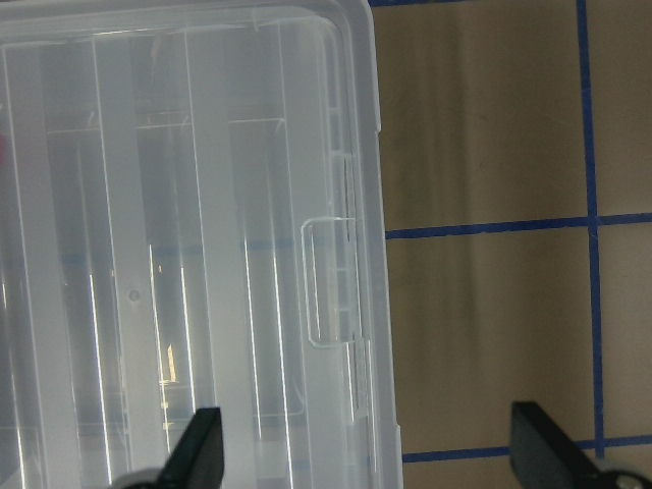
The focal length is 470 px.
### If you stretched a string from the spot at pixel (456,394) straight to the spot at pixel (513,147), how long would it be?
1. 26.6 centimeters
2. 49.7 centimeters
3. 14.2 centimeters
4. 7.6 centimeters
1

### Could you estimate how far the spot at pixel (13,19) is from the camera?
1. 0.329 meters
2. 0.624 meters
1

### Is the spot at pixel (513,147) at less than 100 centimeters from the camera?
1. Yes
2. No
1

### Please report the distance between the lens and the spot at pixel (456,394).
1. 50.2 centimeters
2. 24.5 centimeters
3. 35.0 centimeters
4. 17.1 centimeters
1

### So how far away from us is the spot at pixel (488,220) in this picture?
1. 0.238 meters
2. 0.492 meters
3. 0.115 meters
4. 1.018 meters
2

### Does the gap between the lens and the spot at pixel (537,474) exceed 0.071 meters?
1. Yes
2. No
1

